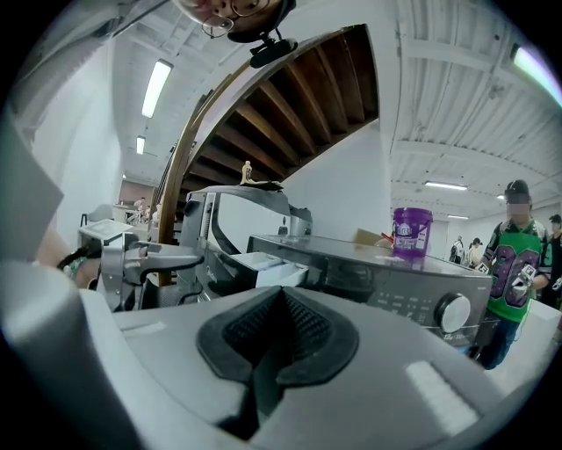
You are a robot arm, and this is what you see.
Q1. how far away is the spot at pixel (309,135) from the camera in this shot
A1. 152.0 cm

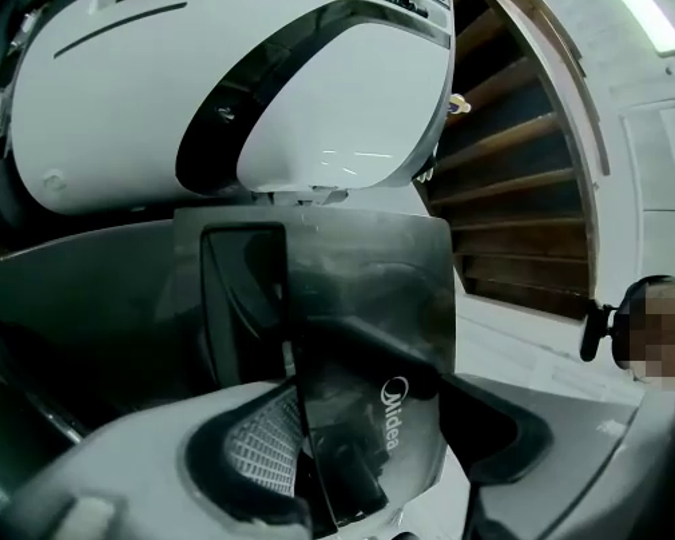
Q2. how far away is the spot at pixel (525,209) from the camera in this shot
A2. 90.0 cm

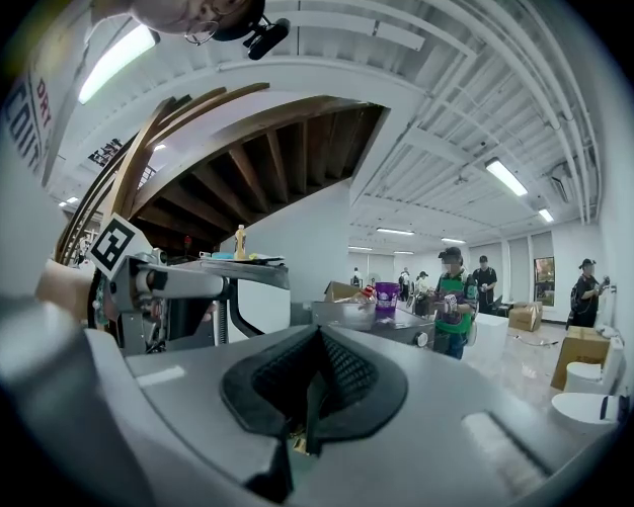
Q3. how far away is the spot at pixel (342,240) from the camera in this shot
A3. 211.6 cm

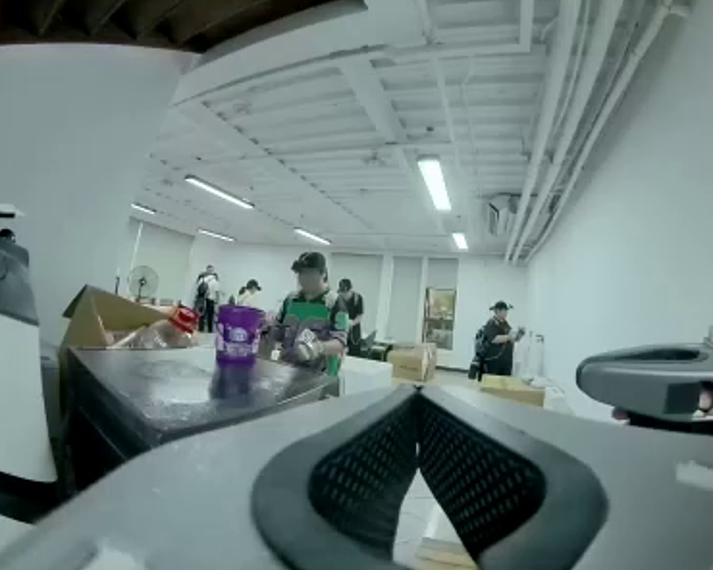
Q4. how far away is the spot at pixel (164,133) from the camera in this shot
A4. 285.0 cm

